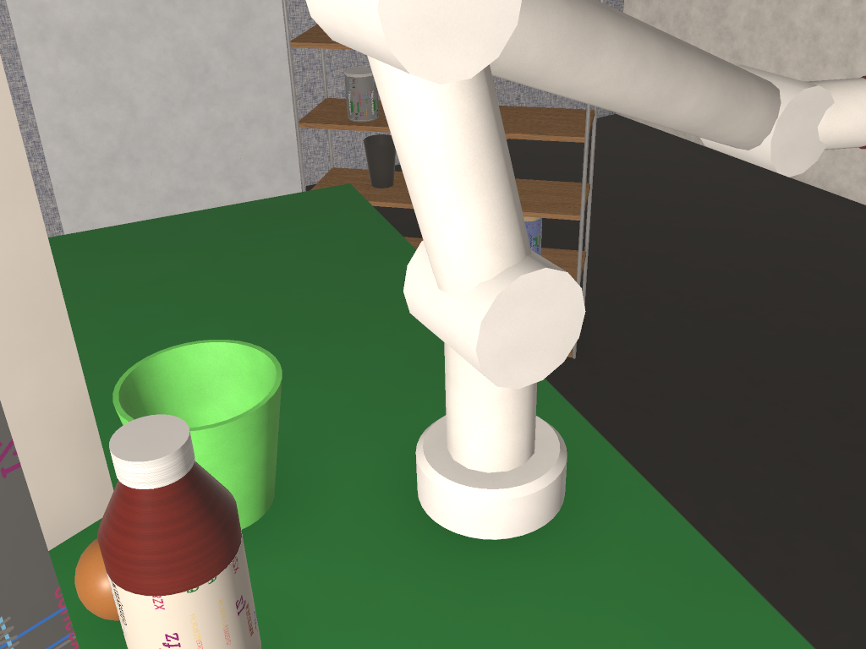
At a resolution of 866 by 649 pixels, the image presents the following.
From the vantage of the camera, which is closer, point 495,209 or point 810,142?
point 495,209

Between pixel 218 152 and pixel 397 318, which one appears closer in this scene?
pixel 397 318

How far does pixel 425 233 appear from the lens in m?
0.424

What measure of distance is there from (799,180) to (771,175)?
0.099m

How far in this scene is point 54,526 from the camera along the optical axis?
49.4cm

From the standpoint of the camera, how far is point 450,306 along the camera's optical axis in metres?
0.439

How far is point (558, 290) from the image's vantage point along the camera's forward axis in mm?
435

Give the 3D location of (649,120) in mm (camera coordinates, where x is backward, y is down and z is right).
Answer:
(-529, -118, 125)

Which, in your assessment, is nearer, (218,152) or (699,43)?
(218,152)

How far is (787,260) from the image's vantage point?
2.698 m

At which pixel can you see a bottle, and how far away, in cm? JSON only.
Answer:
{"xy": [174, 545], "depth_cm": 35.0}

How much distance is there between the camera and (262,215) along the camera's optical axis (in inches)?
34.86

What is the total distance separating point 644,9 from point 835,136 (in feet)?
10.646

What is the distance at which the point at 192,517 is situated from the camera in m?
0.354

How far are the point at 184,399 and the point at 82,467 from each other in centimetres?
6.7

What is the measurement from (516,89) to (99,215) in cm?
178.6

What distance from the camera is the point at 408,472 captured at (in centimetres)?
54.4

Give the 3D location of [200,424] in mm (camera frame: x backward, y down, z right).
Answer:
(-538, 59, -137)
